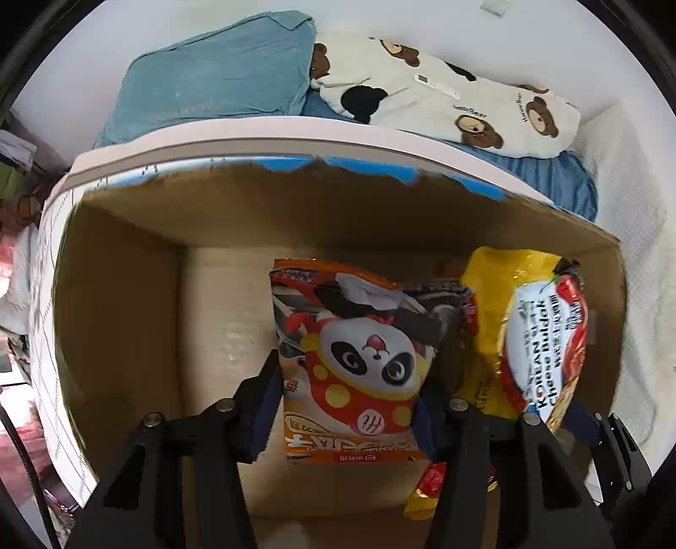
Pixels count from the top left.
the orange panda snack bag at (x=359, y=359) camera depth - 4 in.
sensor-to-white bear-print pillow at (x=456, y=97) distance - 24 in.
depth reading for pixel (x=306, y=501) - 6 in.
